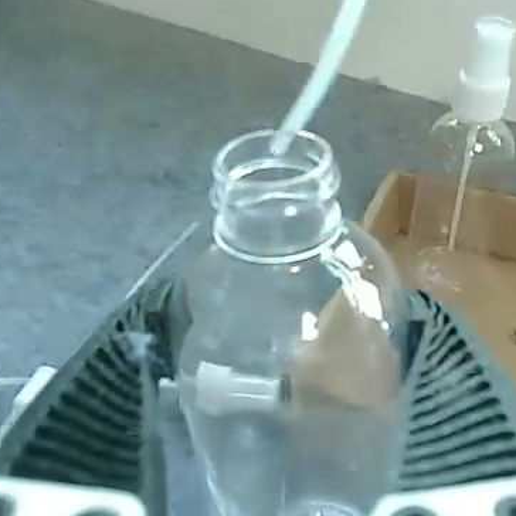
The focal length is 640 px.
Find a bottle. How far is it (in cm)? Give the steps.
Position in the image: (294, 359)
Endpoints: (192, 321), (406, 329)
Apparent span = √((406 - 192)² + (329 - 321)²) = 214 px
Physical span ≈ 3.5 cm
Distance from the camera = focal length · physical span / apparent span = 640 · 3.5 / 214 = 10.5 cm
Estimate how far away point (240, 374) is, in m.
0.10
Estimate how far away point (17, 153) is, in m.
0.43
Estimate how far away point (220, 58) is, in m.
0.56
